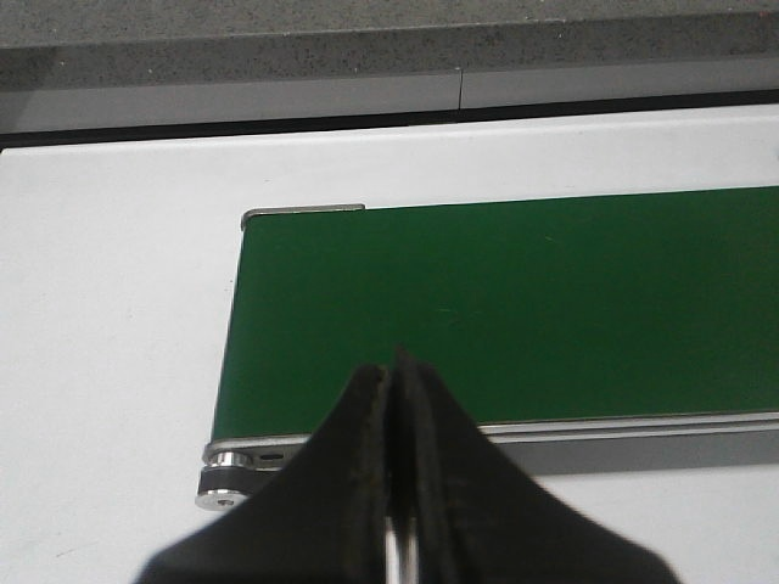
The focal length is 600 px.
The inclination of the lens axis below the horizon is 54 deg.
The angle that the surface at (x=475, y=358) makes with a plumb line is 89 deg.
